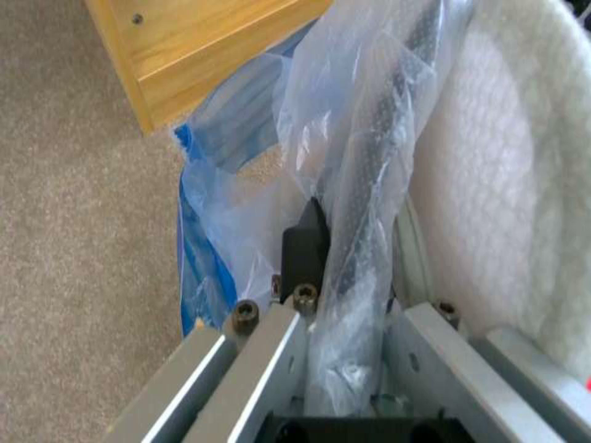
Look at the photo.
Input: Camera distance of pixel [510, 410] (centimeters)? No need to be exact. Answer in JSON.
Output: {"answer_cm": 6}
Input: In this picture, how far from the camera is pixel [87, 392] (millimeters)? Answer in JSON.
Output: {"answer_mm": 366}
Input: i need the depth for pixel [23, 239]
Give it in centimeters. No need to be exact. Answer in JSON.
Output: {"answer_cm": 39}
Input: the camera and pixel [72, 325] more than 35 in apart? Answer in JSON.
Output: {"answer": false}
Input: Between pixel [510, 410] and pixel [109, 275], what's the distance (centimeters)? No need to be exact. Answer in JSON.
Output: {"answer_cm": 45}
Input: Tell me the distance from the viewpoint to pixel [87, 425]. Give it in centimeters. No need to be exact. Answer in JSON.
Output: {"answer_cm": 36}
